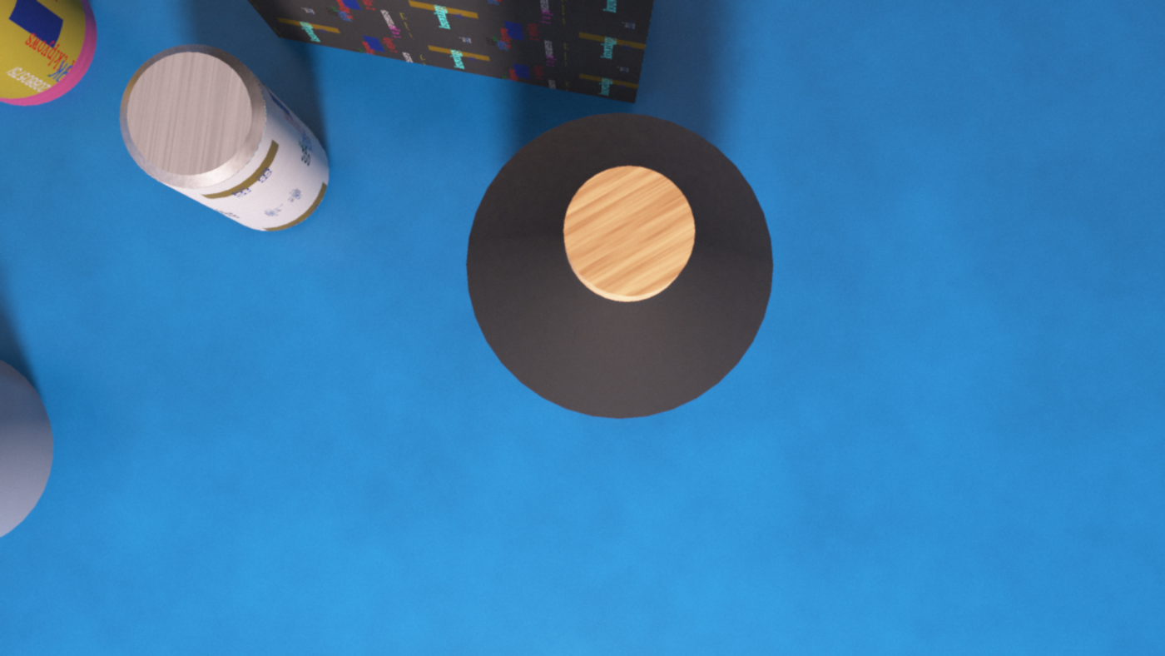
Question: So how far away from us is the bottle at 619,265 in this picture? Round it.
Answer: 31 cm.

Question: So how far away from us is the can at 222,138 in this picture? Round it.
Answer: 49 cm.

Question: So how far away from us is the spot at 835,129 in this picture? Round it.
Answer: 63 cm.

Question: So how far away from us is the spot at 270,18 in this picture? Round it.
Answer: 60 cm.

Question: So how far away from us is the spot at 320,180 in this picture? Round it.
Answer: 61 cm.

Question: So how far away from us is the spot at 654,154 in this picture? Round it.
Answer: 36 cm.

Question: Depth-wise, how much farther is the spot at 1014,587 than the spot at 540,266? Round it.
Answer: 27 cm.

